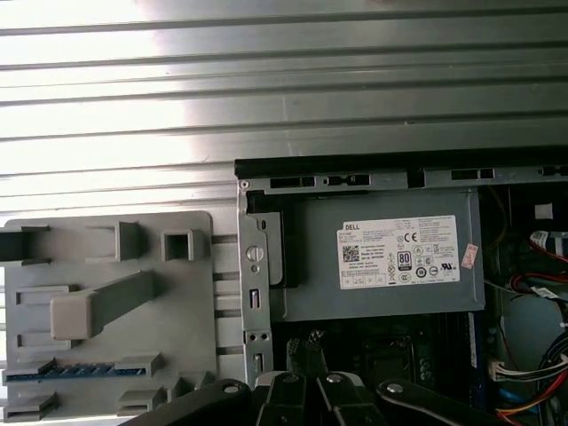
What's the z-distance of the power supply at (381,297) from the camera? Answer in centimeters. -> 22.2 centimeters
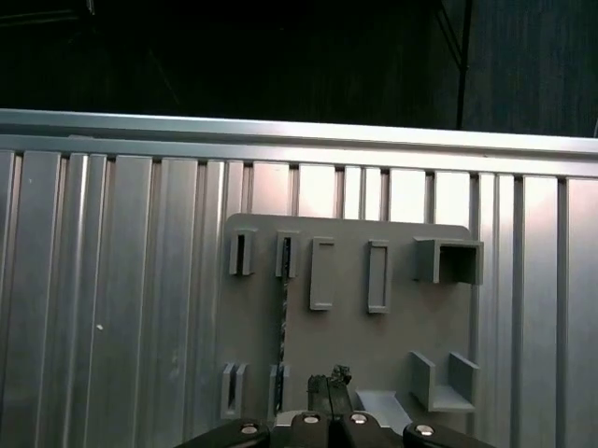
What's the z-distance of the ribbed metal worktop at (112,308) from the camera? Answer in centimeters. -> 31.2 centimeters
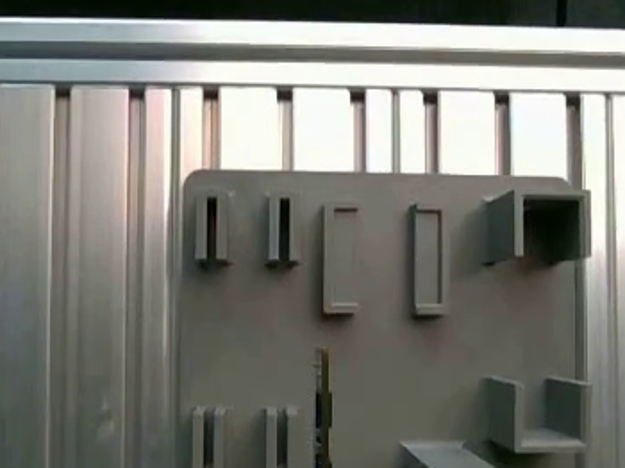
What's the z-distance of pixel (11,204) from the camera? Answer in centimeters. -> 36.6 centimeters
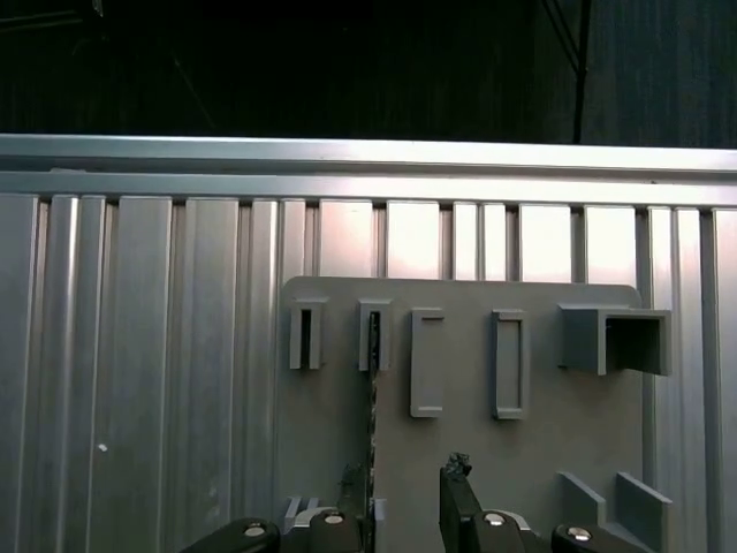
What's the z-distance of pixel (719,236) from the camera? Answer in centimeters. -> 27.5 centimeters
